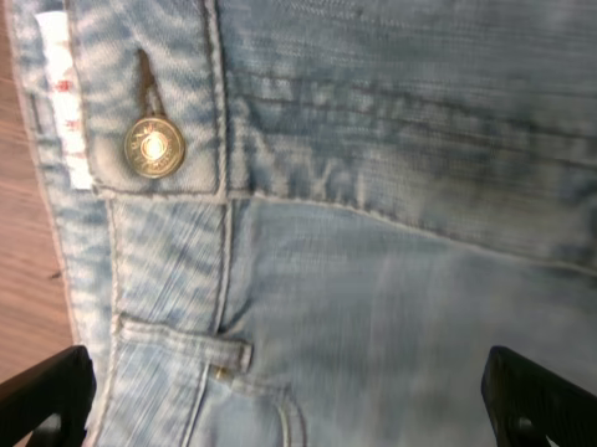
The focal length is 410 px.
> Find the brass button. Give the pixel, then the depth in centimeters. Not visible? Then just say "None".
x=153, y=148, 13.0 cm
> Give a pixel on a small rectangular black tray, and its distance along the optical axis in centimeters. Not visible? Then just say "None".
None
> Quick one: depth of the spot at x=347, y=91?
roughly 12.1 cm
